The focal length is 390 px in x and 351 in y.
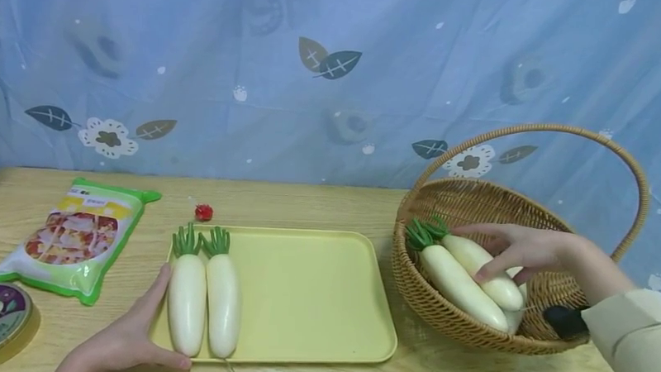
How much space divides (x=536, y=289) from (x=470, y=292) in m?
0.172

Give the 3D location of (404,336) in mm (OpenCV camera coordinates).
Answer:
(95, 218, 519)

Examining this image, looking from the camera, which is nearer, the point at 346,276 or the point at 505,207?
the point at 346,276

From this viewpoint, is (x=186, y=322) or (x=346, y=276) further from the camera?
(x=346, y=276)

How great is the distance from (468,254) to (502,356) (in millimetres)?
155

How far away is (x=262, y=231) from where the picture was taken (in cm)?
59.8

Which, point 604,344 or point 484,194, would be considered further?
point 484,194

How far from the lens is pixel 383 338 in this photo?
1.639ft

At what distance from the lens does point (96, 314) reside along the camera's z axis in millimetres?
459

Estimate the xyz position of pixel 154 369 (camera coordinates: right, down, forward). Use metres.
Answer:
(-0.202, 0.234, 0.429)

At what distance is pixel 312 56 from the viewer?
523 millimetres

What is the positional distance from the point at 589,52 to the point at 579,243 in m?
0.354

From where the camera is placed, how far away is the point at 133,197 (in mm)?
572

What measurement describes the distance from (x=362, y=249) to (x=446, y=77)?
0.312 m

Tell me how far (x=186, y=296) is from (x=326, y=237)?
23.5 centimetres

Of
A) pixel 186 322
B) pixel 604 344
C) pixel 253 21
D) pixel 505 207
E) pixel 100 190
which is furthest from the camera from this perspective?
pixel 505 207

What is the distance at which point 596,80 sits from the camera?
62.4 cm

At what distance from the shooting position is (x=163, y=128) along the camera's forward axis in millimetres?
590

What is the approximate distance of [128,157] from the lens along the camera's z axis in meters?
0.625

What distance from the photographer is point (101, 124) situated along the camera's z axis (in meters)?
0.569

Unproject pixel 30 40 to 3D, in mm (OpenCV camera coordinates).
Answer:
(-397, -214, 470)

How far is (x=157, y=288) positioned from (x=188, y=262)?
2.20 inches

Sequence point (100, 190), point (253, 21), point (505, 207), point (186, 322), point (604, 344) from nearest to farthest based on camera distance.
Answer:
1. point (604, 344)
2. point (186, 322)
3. point (253, 21)
4. point (100, 190)
5. point (505, 207)
